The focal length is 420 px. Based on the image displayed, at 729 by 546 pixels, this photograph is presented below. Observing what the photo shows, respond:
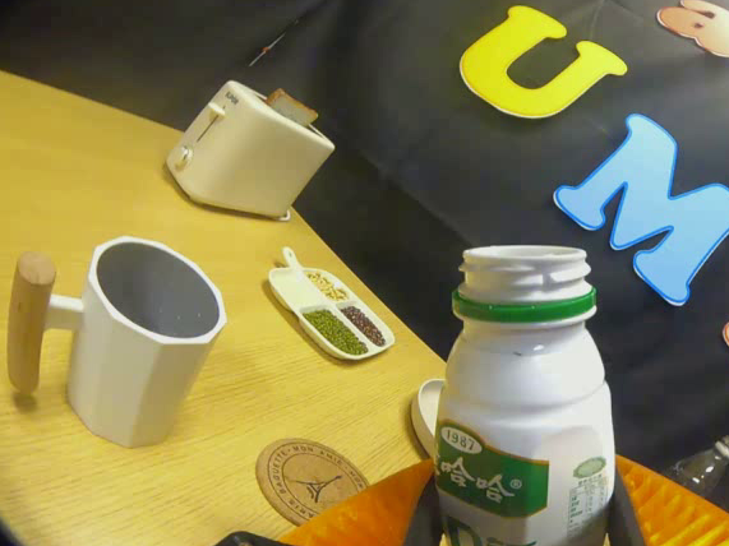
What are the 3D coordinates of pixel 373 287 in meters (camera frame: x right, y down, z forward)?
(0.017, 0.033, 0.849)

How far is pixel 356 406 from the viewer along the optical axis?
39.6cm

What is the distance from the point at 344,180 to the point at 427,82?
0.31 metres

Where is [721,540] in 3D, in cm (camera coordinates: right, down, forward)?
(7.4, 7.4, 5.0)

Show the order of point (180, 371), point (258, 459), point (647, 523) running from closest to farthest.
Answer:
point (647, 523), point (180, 371), point (258, 459)

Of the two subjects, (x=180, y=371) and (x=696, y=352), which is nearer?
(x=180, y=371)

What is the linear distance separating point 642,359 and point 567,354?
2.332 feet

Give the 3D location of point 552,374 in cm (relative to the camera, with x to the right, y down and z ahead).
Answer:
(4.2, 2.7, 8.7)

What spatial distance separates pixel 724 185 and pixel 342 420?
80.0 cm

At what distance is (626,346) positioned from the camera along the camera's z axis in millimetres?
635

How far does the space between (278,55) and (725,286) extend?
4.400 feet

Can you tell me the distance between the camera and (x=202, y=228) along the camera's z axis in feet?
1.79

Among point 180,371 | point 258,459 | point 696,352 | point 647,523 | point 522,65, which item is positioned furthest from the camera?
point 522,65

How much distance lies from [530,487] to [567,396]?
0.094 feet

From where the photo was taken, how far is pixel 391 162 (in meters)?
0.86

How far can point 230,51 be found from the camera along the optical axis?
104.1 cm

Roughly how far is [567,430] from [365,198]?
0.83 m

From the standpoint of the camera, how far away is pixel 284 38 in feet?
3.61

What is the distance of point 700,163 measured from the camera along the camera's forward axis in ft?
1.92

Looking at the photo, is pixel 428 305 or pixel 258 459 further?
pixel 428 305

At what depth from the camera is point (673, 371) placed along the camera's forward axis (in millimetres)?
589

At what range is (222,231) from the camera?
0.59 m

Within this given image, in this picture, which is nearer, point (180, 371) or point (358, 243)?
point (180, 371)
